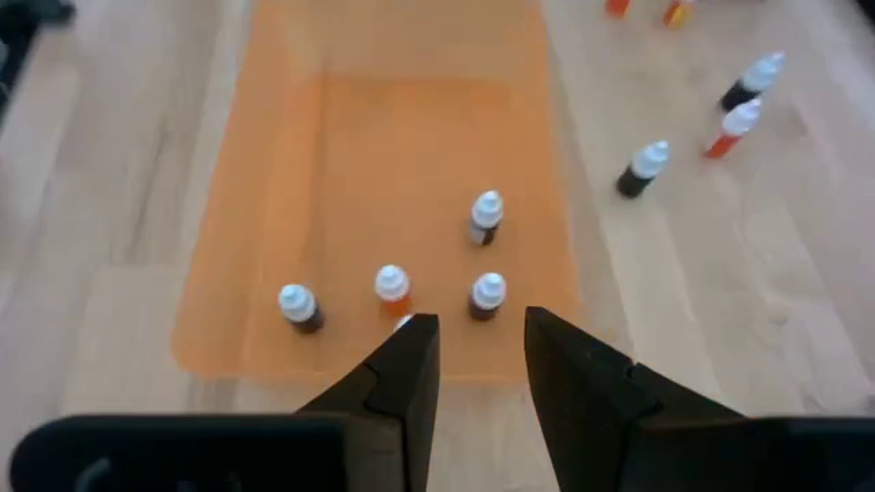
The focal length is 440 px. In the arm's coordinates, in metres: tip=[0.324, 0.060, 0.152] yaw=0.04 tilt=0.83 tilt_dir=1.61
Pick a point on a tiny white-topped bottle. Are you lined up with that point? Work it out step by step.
Tiny white-topped bottle: at (487, 209)
Where the gripper would land if lowered straight down: (457, 406)
Offset right in the image ≈ 0.017 m
Offset up in the image ≈ 0.106 m
Image right, in the arm's axes = (cos(yaw), sin(yaw)) = (cos(0.04), sin(0.04)) = (0.999, 0.040)
Image up, in the arm's axes = (-sin(yaw), cos(yaw)) = (-0.040, 0.999)
Move = offset right × image right + offset up × image up = 0.017 × (0.999, 0.040) + 0.106 × (-0.040, 0.999) = (0.013, 0.107) m
New position = tip + move = (0.324, 0.060) + (0.013, 0.107) = (0.337, 0.167) m
Distance to move = √(0.013² + 0.107²) = 0.108 m
Lined up (within 0.02 m)? 0.108 ≥ 0.02, so no
